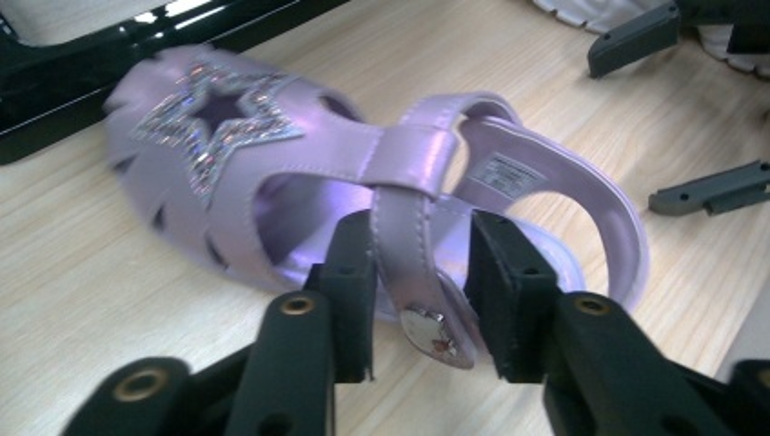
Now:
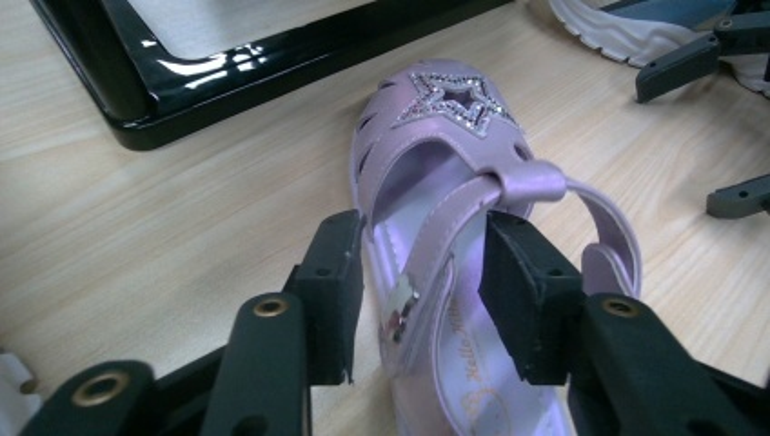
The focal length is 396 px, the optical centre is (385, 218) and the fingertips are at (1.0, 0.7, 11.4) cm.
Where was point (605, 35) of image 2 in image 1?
out of view
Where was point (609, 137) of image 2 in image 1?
[554, 122]
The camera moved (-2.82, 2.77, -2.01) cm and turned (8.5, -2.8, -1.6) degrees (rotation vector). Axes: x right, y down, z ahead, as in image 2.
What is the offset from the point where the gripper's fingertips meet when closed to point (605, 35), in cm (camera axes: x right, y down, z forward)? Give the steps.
Match in image 1: out of view, so can't triangulate
Depth ≈ 24.2 cm
Right of the camera ≈ 13.6 cm
Down from the camera ≈ -11.3 cm
From the fingertips = (right, down, depth) - fingertips = (13.6, -11.3, 24.2) - (1.0, 0.7, 11.4) = (12.6, -12.0, 12.8) cm
If I closed now, would that point be between the fingertips? no
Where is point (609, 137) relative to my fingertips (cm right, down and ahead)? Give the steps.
Match in image 1: (554, 122)
Lens distortion: small
With the camera's turn undone = (554, 122) rotated by (-8.5, 2.8, 1.6) degrees = (575, 186)
Parallax in y = 186 - 137 = 49 px
Pixels from centre = 186 - 218 = -32 px
Depth = (focal length · move down - pixels from centre · move ahead) / parallax = (396 · 2.77 - (-32) · (-2.01)) / 49 = (1096.92 - 64.32) / 49 = 1032.6 / 49 = 21.1 cm
Right of the camera = (x - centre x) · depth / focal length = (609 - 385) · 21.1 / 396 = 11.9 cm
Down from the camera = (y - centre y) · depth / focal length = (137 - 218) · 21.1 / 396 = -4.3 cm
From the fingertips = (right, down, depth) - fingertips = (11.9, -4.3, 21.1) - (1.0, 0.7, 11.4) = (10.9, -5.0, 9.7) cm
If I closed now, would that point be between the fingertips? no
